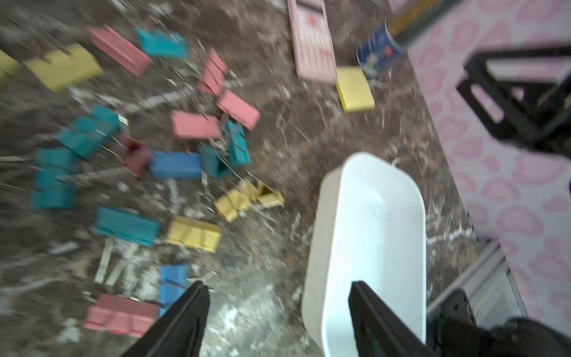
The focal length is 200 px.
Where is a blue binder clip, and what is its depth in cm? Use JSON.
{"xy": [159, 43], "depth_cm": 24.2}
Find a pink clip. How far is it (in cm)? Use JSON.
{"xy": [108, 41], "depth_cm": 22.2}
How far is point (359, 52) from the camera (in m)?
0.41
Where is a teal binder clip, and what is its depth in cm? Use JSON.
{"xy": [238, 154], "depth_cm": 25.8}
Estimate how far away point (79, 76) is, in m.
0.21
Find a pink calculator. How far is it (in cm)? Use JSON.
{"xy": [316, 66], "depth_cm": 34.3}
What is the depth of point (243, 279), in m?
0.24
